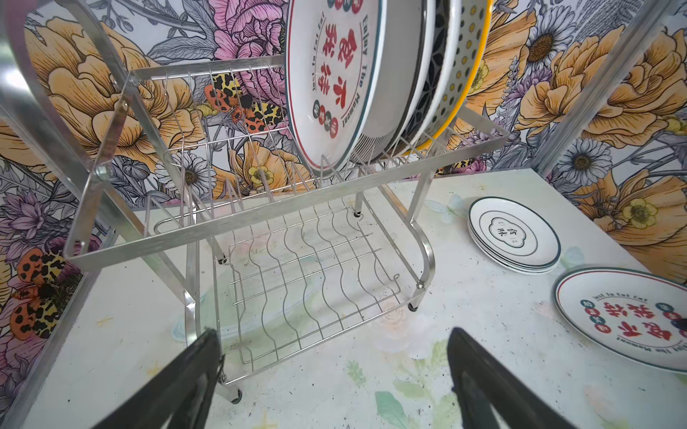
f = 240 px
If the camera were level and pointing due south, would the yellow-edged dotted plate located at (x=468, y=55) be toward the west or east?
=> West.
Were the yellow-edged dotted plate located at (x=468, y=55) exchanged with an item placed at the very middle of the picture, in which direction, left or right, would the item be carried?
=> Right.
